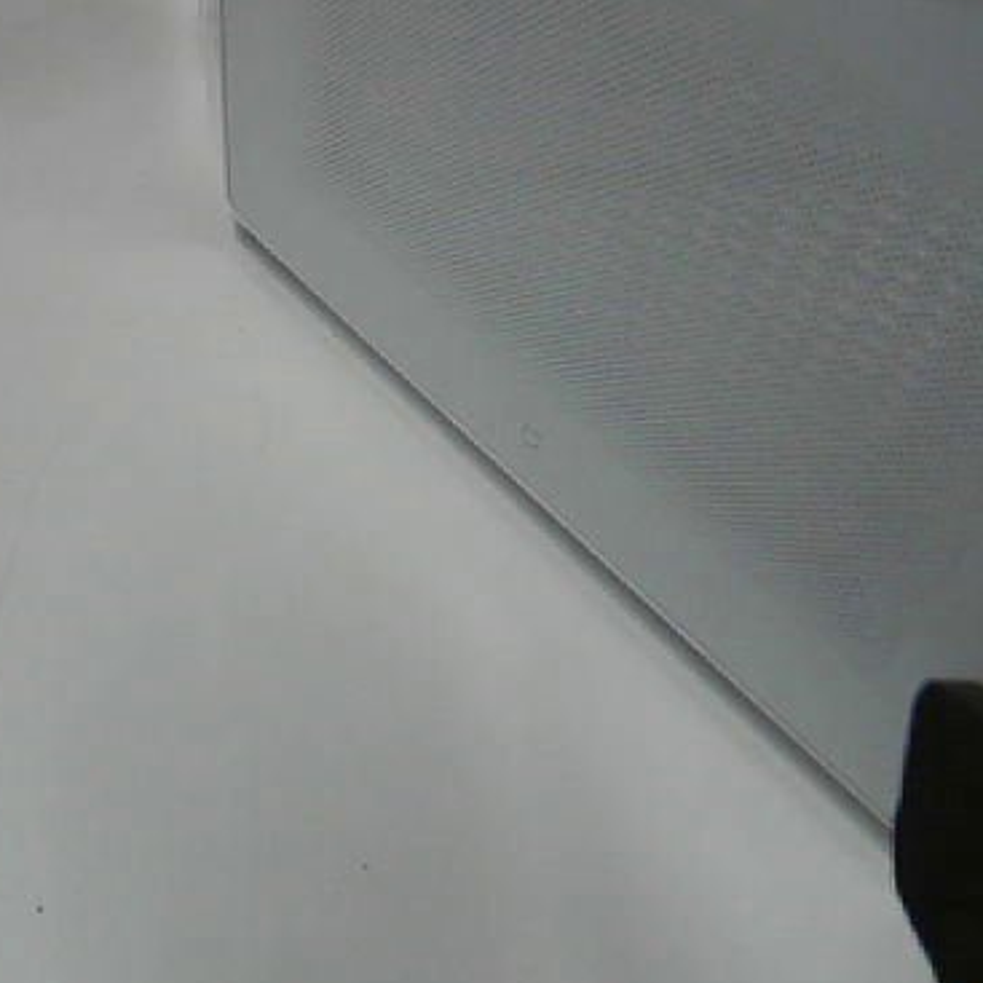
Counting only the direction the gripper points, the microwave at column 735, row 309 is ahead of the jaw tips by 23.0 centimetres.
The left-right offset of the microwave at column 735, row 309 with respect to the end effector is 9.3 centimetres right.
